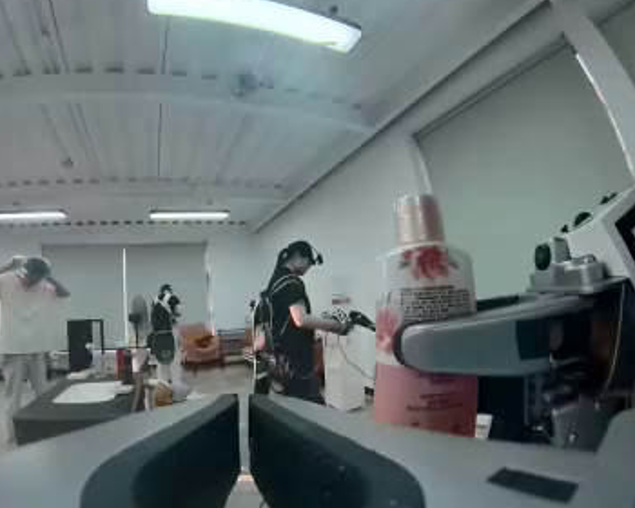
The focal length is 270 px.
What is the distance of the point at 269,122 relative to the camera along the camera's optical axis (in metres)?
2.723

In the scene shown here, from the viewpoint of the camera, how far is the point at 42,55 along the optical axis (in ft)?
3.490

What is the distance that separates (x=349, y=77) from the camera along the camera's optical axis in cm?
227.3

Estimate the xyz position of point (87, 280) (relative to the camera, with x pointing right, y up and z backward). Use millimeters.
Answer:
(-3907, -438, -3648)

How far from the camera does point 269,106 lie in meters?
2.185

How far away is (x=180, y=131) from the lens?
250.4 centimetres

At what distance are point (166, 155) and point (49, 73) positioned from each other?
1.661 meters

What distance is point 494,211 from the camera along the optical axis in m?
2.311

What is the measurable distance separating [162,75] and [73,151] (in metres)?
1.609

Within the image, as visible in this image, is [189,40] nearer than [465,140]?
Yes

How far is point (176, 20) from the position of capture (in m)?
1.318

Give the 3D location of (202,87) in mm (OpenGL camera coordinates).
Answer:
(-859, 1368, -1897)

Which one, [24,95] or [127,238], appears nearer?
[24,95]

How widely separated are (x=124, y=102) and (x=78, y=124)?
1.940 ft

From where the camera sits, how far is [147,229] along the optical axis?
4.235 meters

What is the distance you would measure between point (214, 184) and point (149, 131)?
1.450 m

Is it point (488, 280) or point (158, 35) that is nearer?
point (158, 35)

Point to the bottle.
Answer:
(425,398)
